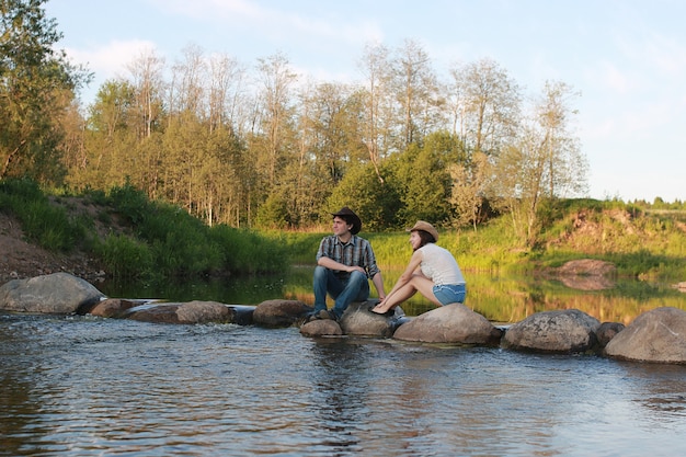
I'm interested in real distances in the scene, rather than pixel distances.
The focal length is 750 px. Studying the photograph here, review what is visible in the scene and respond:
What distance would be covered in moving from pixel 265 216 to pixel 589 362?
45.3 metres

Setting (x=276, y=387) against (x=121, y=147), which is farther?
(x=121, y=147)

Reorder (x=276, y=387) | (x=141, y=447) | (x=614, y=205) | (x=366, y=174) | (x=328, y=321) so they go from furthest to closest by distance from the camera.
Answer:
(x=366, y=174)
(x=614, y=205)
(x=328, y=321)
(x=276, y=387)
(x=141, y=447)

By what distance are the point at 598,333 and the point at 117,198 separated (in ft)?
65.1

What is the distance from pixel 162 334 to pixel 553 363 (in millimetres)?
5258

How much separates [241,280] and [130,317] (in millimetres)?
14506

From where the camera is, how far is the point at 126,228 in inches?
1000

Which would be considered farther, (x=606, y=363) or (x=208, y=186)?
(x=208, y=186)

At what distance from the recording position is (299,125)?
56.7m

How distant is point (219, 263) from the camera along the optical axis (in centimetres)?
2783

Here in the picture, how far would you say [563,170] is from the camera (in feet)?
136

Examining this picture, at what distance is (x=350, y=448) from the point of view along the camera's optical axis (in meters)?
4.99

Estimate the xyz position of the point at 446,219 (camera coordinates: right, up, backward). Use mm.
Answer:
(6853, 580, -49719)

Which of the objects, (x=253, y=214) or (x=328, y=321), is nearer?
(x=328, y=321)

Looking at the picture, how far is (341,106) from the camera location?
192ft

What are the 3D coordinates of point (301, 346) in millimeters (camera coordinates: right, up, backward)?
(-527, -1517, -9633)

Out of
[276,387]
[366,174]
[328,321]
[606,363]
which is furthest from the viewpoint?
[366,174]

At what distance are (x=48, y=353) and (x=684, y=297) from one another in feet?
62.1

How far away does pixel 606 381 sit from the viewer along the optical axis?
7.70 m

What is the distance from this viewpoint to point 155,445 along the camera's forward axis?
4977mm

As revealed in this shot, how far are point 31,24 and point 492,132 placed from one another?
34275mm

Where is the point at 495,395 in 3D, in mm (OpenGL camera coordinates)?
(1388, -1512, -6820)

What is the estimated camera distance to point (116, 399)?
635 centimetres
